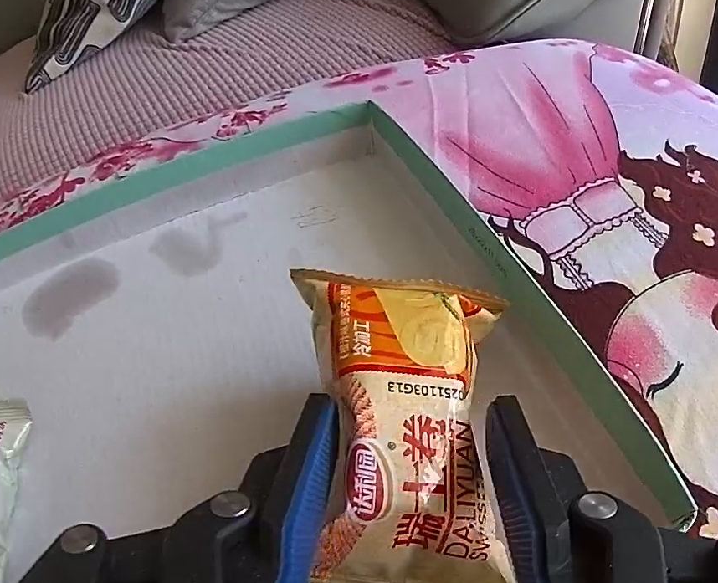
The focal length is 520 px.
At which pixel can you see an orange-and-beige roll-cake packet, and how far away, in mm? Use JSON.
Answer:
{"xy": [412, 409], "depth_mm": 115}

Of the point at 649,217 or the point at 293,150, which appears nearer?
the point at 649,217

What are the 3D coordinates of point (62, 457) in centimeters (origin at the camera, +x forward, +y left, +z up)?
(16.6, 11.4, -6.4)

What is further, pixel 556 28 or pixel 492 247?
pixel 556 28

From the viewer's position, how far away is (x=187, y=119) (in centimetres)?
33.3

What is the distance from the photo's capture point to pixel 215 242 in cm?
23.5

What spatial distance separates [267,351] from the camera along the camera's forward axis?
188 millimetres

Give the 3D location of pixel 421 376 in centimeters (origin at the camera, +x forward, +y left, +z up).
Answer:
(12.0, -1.5, -2.0)

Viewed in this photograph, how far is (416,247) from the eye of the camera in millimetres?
211

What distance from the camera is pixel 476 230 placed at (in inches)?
7.37

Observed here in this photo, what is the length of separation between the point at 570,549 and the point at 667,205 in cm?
19.5

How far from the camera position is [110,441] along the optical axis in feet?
0.557

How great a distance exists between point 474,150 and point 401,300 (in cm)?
14.9

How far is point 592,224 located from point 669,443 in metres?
0.106

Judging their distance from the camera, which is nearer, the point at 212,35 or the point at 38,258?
the point at 38,258

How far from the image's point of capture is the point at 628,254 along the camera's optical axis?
19.3 cm

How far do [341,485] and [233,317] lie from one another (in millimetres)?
111

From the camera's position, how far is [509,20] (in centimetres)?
35.2
